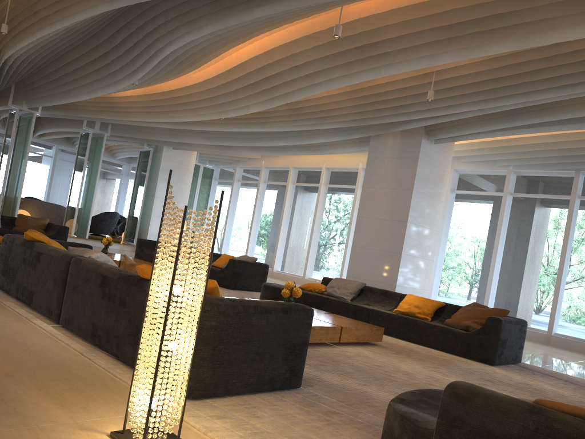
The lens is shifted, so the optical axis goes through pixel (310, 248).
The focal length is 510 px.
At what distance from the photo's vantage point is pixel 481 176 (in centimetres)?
1168

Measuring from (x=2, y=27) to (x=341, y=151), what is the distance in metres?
7.13

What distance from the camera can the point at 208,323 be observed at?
283cm

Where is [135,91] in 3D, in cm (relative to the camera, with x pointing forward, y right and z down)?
(1206, -415, -375)

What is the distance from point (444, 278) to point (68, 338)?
379 inches

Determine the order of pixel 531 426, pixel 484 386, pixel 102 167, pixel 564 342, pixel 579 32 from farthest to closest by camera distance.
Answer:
pixel 102 167
pixel 564 342
pixel 579 32
pixel 484 386
pixel 531 426

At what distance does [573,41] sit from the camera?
596 cm

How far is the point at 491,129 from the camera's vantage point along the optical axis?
27.7 feet

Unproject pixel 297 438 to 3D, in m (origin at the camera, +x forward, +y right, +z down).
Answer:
(2.55, -0.06, 0.95)

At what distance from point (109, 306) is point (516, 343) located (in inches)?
195

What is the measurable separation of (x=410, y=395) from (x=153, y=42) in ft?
24.2

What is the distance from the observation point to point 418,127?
32.3 ft

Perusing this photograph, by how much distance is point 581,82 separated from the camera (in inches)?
248

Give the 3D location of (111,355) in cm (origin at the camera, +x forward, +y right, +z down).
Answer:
(348, -136, 73)

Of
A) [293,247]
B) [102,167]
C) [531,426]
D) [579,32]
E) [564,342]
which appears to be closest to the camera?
[531,426]

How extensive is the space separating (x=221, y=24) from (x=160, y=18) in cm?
138

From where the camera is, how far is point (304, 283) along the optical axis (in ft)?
48.3

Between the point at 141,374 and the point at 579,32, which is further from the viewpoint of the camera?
the point at 579,32

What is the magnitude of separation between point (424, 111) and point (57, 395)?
7309 millimetres

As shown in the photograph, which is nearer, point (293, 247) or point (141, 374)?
point (141, 374)

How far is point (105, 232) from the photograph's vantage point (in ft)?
62.1

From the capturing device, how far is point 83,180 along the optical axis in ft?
51.6
